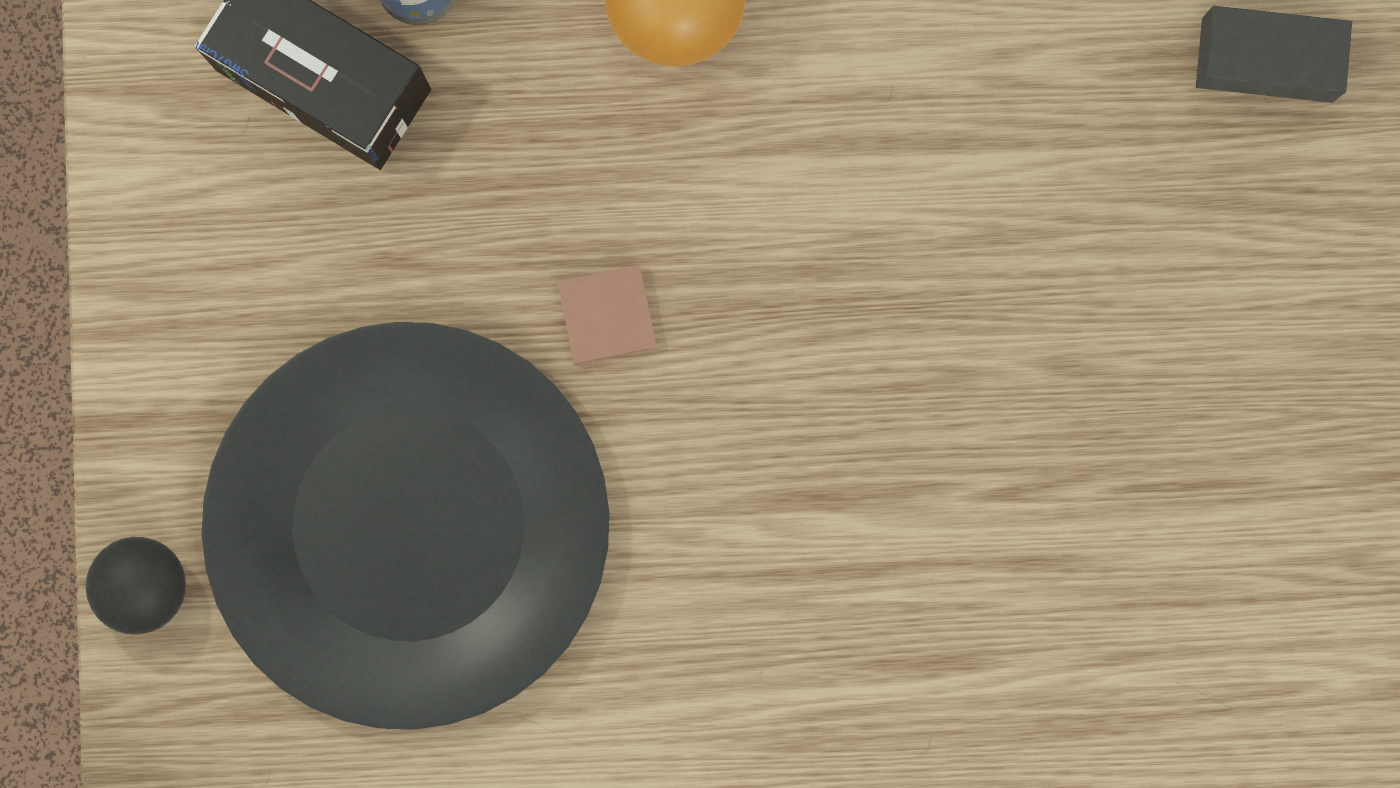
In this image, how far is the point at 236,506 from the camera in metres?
1.328

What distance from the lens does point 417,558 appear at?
52.57 inches

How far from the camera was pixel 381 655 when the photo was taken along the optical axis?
1327 millimetres

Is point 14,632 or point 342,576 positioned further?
point 14,632

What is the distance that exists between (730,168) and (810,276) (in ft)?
0.267

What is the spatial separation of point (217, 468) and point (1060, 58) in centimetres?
56.2

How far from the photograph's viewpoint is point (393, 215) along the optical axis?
1.358 m

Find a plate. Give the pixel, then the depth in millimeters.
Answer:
[405, 525], 1337 millimeters

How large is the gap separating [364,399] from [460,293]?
86 millimetres

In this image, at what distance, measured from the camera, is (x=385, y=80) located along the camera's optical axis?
1.301m

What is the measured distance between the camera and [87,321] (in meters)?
1.351

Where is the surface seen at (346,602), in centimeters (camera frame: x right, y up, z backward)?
(-20.9, -12.3, -133.3)

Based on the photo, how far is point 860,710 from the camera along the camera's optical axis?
4.371ft

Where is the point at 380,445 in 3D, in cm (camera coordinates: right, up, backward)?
(-19.0, -3.1, -134.1)

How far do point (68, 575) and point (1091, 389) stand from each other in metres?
1.278

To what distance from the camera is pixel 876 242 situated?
1.358m

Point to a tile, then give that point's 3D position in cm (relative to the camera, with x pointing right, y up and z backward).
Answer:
(607, 314), at (-5.5, 4.7, -134.4)
